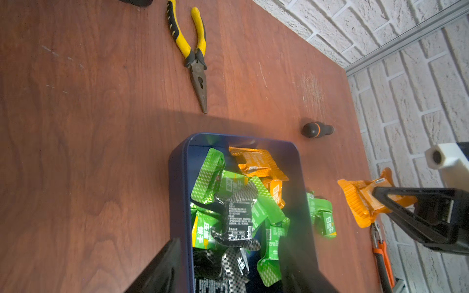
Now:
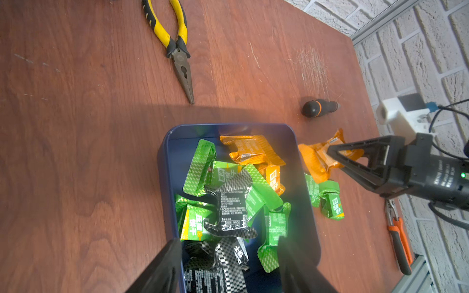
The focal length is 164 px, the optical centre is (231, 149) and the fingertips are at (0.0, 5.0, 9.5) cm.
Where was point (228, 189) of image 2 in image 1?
[238, 199]
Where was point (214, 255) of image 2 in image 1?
[219, 265]
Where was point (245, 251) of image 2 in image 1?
[246, 263]
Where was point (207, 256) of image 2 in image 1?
[210, 265]
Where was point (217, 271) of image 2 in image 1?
[223, 281]
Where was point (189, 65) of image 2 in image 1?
[205, 77]
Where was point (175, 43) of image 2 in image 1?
[194, 55]
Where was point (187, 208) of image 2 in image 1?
[197, 215]
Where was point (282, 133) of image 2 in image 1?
[286, 150]
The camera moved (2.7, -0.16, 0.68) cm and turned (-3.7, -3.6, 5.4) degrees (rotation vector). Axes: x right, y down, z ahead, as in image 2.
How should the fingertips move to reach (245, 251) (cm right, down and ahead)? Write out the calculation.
Match in image 1: (246, 263)
Lens distortion: small
Without the rotation = (246, 263) rotated by (3.7, 3.6, -5.4) degrees = (265, 247)
Disparity in x = 265 - 245 = 20 px
Pixels from centre = 265 - 231 = 34 px
Depth = (focal length * move right - pixels from centre * move ahead) / disparity = (164 * 2.7 - 34 * 0.68) / 20 = (442.8 - 23.12) / 20 = 419.68 / 20 = 21.0 cm
Right of the camera ≈ 1.8 cm
Down from the camera ≈ 12.2 cm
From the fingertips = (right, down, depth) - fingertips = (1.8, 12.2, 21.0) - (0.0, 5.0, 9.5) = (1.8, 7.2, 11.5) cm
Between the fingers? no
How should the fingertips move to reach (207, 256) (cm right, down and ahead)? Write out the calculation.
Match in image 1: (210, 265)
Lens distortion: small
Without the rotation = (210, 265) rotated by (3.7, 3.6, -5.4) degrees = (231, 250)
Disparity in x = 231 - 207 = 24 px
Pixels from centre = 231 - 231 = 0 px
Depth = (focal length * move right - pixels from centre * move ahead) / disparity = (164 * 2.7 - 0 * 0.68) / 24 = (442.8 - 0) / 24 = 442.8 / 24 = 18.4 cm
Right of the camera ≈ -2.8 cm
Down from the camera ≈ 11.1 cm
From the fingertips = (right, down, depth) - fingertips = (-2.8, 11.1, 18.4) - (0.0, 5.0, 9.5) = (-2.8, 6.1, 8.9) cm
Between the fingers? no
